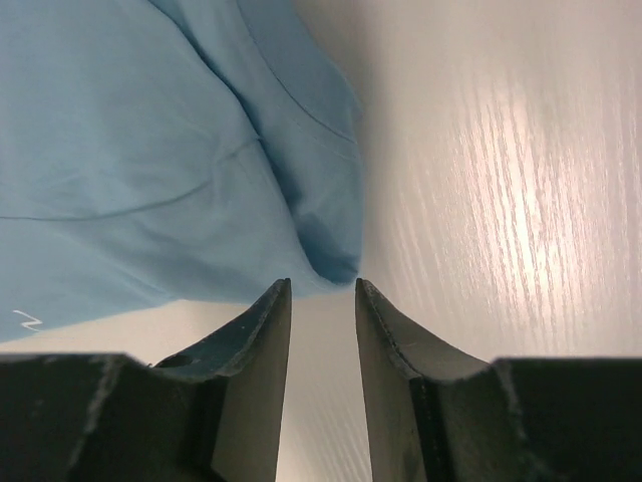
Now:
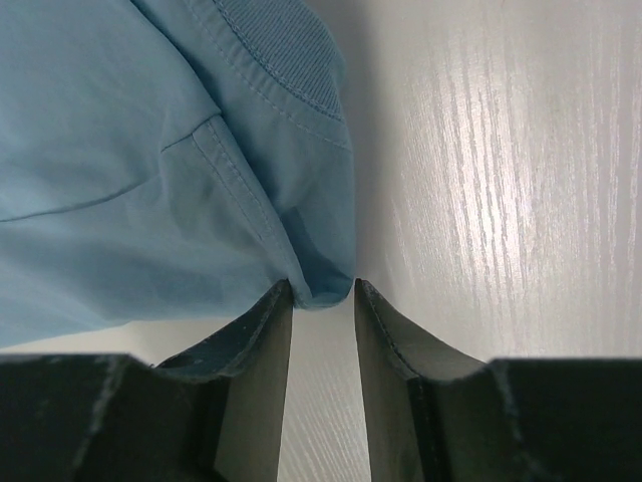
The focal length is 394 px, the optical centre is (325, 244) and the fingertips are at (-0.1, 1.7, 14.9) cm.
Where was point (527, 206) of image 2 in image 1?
[531, 196]
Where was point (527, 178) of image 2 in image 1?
[530, 172]
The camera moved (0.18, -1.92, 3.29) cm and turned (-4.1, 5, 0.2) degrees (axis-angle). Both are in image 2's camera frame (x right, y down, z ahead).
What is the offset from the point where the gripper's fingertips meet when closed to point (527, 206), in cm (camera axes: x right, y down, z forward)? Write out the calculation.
In image 1: (531, 196)
Lens distortion: small
Corrected for the turn = (531, 196) rotated by (4.1, -5, -0.2) degrees = (491, 169)
Parallax in y = 169 - 206 = -37 px
Pixels from centre = 169 - 244 = -75 px
Depth = (focal length * move down - pixels from centre * move ahead) / parallax = (394 * (-1.92) - (-75) * 3.29) / (-37) = (-756.48 - (-246.75)) / (-37) = -509.73 / (-37) = 13.8 cm
Right of the camera = (x - centre x) * depth / focal length = (527 - 325) * 13.8 / 394 = 7.1 cm
Down from the camera = (y - centre y) * depth / focal length = (206 - 244) * 13.8 / 394 = -1.3 cm
Offset = (right, down, depth) - fingertips = (7.1, -1.3, 13.8) - (-0.1, 1.7, 14.9) = (7.2, -3.0, -1.1) cm
Would the fingertips close on that exact spot? no
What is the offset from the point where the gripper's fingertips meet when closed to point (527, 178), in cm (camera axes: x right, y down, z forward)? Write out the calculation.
In image 1: (530, 172)
Lens distortion: small
Corrected for the turn = (530, 172) rotated by (4.1, -5, -0.2) degrees = (491, 145)
Parallax in x = 491 - 527 = -36 px
Pixels from centre = 491 - 325 = 166 px
Depth = (focal length * move right - pixels from centre * move ahead) / parallax = (394 * 0.18 - 166 * 3.29) / (-36) = (70.92 - 546.14) / (-36) = -475.22 / (-36) = 13.2 cm
Right of the camera = (x - centre x) * depth / focal length = (527 - 325) * 13.2 / 394 = 6.8 cm
Down from the camera = (y - centre y) * depth / focal length = (178 - 244) * 13.2 / 394 = -2.2 cm
Offset = (right, down, depth) - fingertips = (6.8, -2.2, 13.2) - (-0.1, 1.7, 14.9) = (6.9, -3.9, -1.7) cm
Would the fingertips close on that exact spot? no
